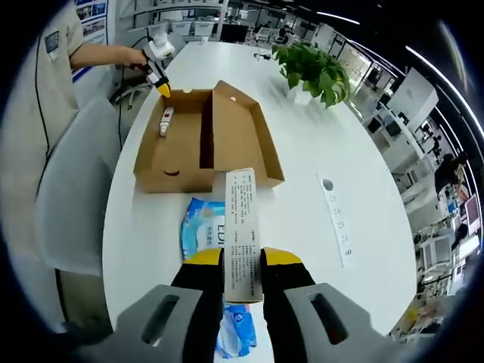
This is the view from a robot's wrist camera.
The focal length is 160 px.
**Between the blue soft pack seen at (198, 227) and the long white strip, which is at greater depth?**
the long white strip

**i need the depth for the potted plant
A rough figure will do. Don't use digits.**
forty-five centimetres

**Measured side to side, is the long white printed pack seen at (242, 227) larger than 4.3 centimetres?**
no

**distance the potted plant seen at (314, 68) and the white bottle seen at (164, 119)
A rough figure will do. Don't use digits.**
fifty-six centimetres

